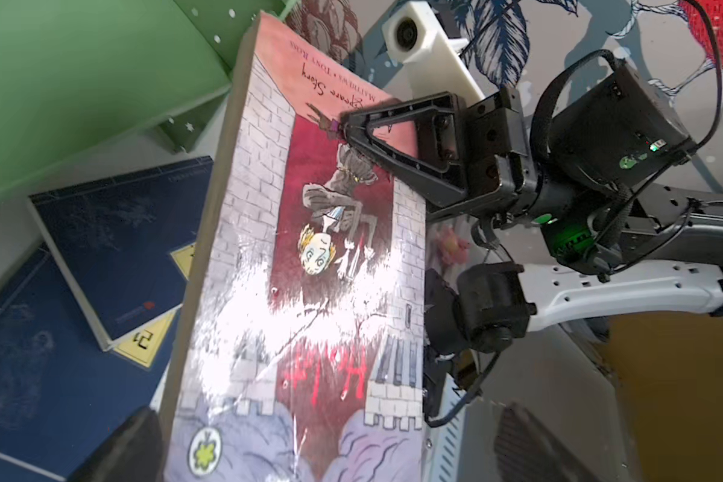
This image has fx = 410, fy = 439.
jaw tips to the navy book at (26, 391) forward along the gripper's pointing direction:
4.7 inches.
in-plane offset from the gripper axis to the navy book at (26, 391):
Left by 7.8 inches, down by 5.6 inches.
